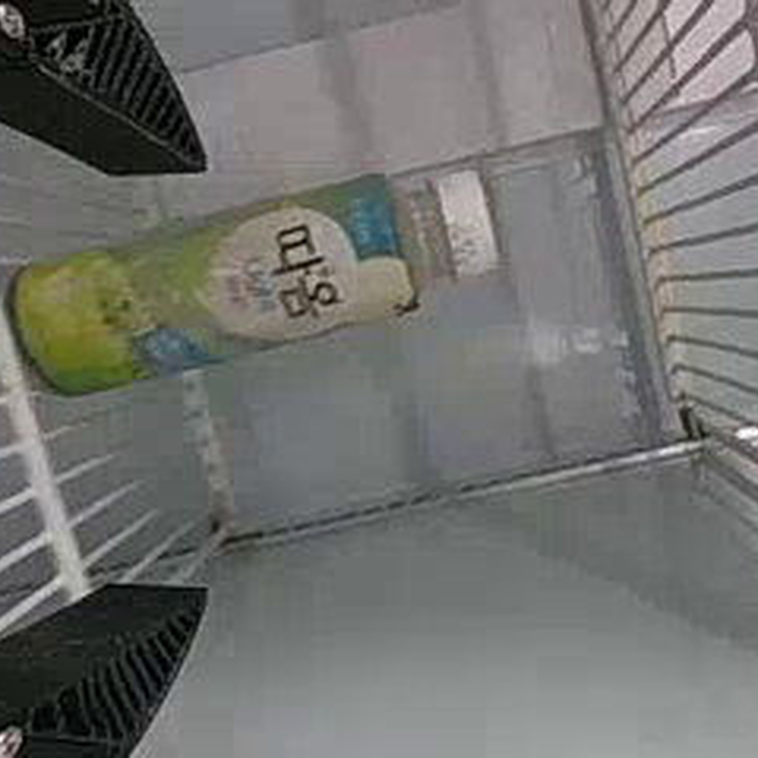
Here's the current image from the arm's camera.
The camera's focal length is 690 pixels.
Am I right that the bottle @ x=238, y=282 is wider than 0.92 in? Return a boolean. True
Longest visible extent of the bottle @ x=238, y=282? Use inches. 6.2 in
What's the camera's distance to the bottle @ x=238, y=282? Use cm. 24.3 cm
